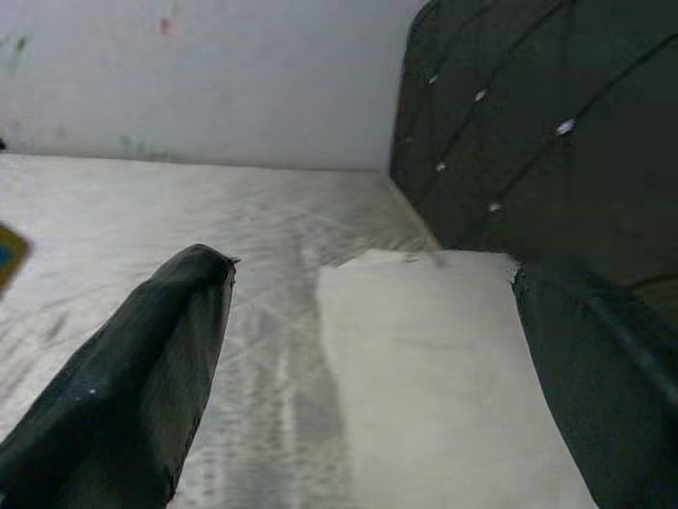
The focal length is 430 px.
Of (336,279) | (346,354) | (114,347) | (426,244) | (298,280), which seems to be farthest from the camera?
(426,244)

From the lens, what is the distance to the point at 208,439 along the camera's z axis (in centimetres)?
53.6

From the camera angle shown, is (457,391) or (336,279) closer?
(457,391)

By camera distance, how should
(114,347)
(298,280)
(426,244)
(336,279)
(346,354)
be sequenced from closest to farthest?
(114,347)
(346,354)
(336,279)
(298,280)
(426,244)

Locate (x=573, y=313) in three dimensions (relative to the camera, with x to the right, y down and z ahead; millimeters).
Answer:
(43, 11, 78)

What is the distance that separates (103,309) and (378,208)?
0.734 m

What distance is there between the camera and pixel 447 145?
1004 mm

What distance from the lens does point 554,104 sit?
0.641 meters

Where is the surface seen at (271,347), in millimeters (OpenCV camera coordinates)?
(-107, 154, 694)

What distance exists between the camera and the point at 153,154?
1397 millimetres

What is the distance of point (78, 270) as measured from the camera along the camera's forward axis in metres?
0.822

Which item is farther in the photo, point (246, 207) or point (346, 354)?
point (246, 207)

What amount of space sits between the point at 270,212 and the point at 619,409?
109.7 centimetres

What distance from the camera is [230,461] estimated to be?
0.512 metres

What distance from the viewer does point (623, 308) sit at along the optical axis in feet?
0.238

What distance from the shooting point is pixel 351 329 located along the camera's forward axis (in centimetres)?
60.4

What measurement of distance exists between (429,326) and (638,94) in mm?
361

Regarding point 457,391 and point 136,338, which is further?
point 457,391

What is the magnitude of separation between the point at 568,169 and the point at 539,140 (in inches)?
3.32

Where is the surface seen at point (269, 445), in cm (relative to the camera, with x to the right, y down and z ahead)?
(-8.6, 24.2, 53.7)

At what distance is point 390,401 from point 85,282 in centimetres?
62.4

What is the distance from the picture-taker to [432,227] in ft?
3.564

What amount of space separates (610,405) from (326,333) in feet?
1.994
